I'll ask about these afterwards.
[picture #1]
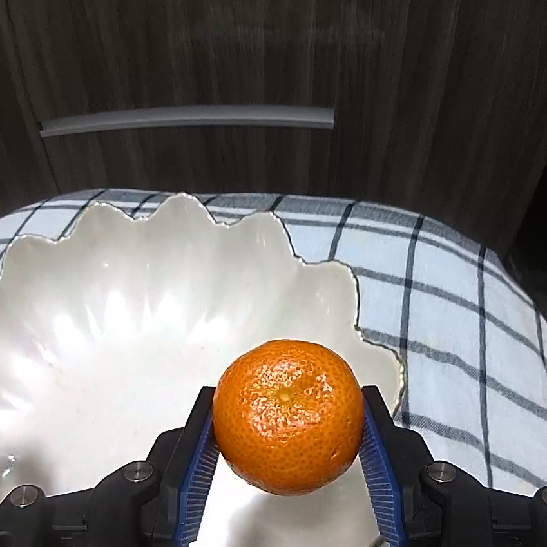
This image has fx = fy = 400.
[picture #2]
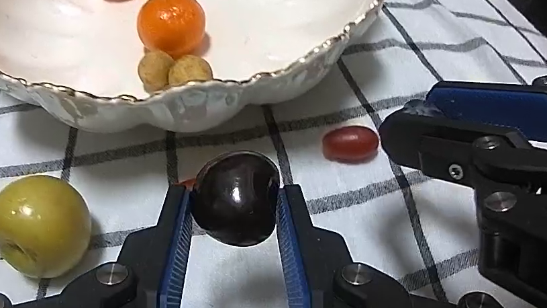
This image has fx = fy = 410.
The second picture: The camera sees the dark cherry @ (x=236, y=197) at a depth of 4.3 inches.
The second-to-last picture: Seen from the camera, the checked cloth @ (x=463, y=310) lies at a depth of 10.6 inches.
